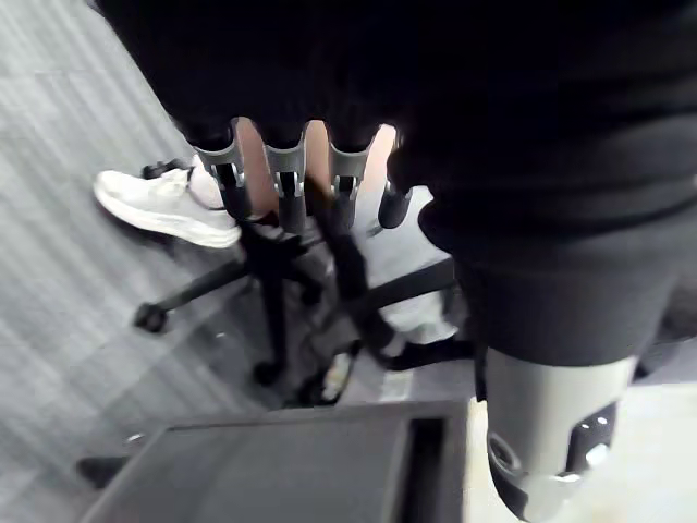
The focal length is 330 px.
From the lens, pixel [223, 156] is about 11.1 centimetres away.
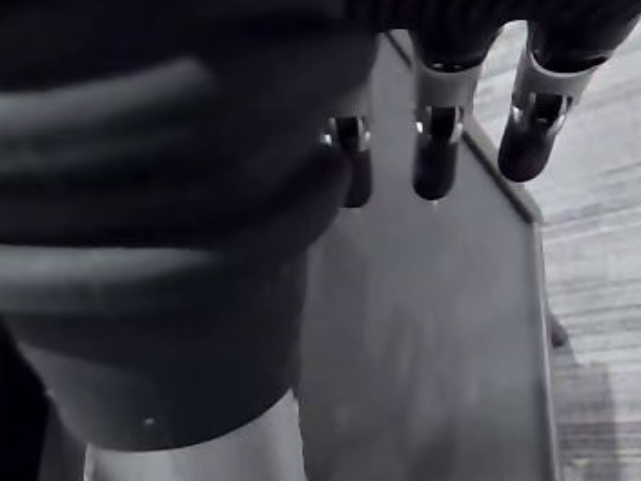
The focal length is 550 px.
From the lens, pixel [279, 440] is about 7.3 centimetres away.
